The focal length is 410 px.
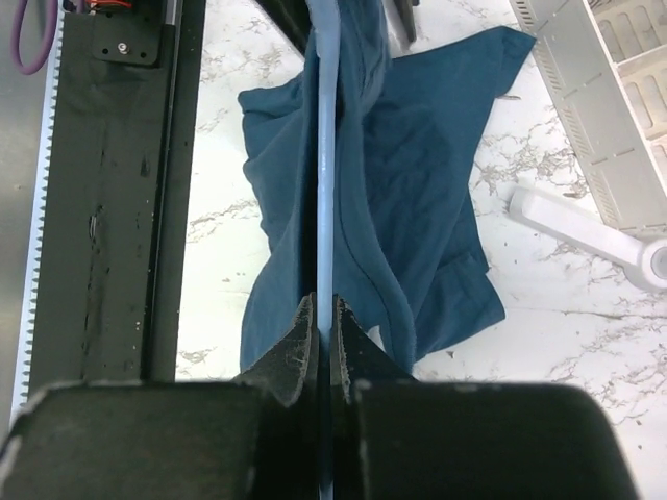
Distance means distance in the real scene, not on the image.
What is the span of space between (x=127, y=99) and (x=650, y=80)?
602 millimetres

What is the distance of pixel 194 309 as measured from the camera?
44.1 cm

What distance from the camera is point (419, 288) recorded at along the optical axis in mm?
430

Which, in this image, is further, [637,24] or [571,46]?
[637,24]

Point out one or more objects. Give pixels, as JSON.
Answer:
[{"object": "light-blue wire hanger", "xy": [325, 156]}]

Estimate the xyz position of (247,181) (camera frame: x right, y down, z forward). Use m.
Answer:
(-0.092, -0.076, 0.447)

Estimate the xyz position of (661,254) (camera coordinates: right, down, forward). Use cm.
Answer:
(36.1, 0.4, 44.1)

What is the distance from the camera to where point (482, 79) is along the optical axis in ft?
1.49

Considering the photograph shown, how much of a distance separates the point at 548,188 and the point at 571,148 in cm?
5.5

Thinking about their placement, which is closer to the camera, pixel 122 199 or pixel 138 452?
pixel 138 452

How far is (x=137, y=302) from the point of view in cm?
43.6

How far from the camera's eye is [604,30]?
0.48 meters

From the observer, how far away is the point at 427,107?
0.44m

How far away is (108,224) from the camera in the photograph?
0.43 metres

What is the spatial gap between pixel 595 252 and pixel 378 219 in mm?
252

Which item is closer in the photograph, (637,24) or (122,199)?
(122,199)

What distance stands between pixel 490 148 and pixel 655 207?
17.1 cm

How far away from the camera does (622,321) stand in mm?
468
